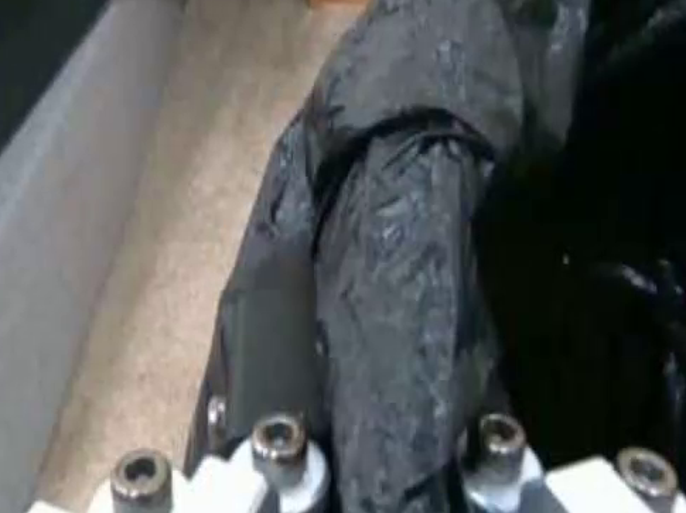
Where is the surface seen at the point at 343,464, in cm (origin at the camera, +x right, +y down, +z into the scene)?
(0.0, 2.2, 9.6)

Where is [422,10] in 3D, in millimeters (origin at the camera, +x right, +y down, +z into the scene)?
(14, -34, 131)

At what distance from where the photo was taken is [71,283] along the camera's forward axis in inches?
25.30

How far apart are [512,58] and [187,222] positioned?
678mm

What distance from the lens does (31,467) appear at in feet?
1.894

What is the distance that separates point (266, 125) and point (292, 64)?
10.4cm

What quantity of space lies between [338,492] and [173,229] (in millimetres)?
704

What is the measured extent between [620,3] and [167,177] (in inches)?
28.16

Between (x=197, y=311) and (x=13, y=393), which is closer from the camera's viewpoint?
(x=13, y=393)

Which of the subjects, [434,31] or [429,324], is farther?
[434,31]

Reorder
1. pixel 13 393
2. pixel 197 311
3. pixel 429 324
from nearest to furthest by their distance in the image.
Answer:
pixel 429 324 → pixel 13 393 → pixel 197 311

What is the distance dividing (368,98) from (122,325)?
0.619 meters

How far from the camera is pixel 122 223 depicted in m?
0.768

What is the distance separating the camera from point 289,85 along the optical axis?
90.2 centimetres

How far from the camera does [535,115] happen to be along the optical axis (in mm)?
136

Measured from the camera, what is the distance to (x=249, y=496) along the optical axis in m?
0.085

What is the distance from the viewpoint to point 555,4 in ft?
0.458

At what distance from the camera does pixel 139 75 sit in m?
0.828

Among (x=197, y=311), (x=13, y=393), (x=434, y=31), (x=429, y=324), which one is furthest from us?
(x=197, y=311)

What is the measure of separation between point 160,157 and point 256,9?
0.274 metres

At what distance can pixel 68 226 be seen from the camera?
63.7 centimetres

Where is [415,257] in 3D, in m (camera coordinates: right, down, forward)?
(0.011, 0.000, 0.107)
